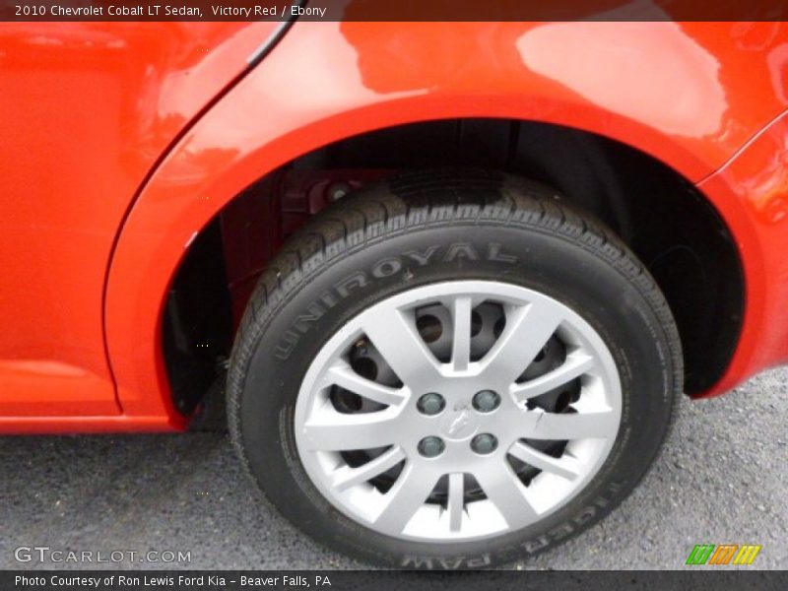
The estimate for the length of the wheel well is 2.3ft.
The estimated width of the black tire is 1.7ft.
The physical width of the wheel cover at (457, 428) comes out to 1.4ft.
